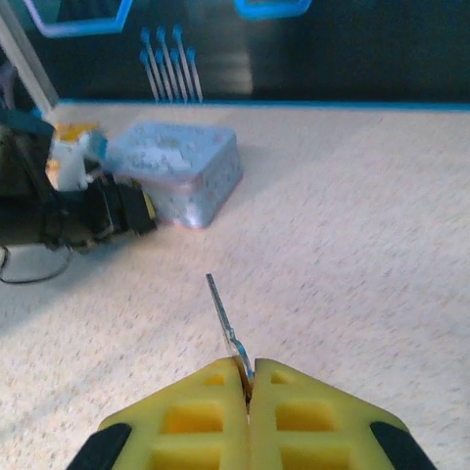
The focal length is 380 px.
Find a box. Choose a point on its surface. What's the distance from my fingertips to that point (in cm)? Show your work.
Where the fingertips would meet: at (248, 381), depth ≈ 9.3 cm
Box: at (186, 166), depth ≈ 46.0 cm
Forward = object depth − fingertip depth = 46.0 − 9.3 = 36.7 cm
Right of the fingertips ≈ -6.9 cm
Down from the fingertips ≈ -12.1 cm
Straight-line distance = √(forward² + right² + down²) = √(36.7² + (-6.9)² + (-12.1)²) = 39.3 cm
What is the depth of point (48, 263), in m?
0.502
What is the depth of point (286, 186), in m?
0.530
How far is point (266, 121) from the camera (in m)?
0.668
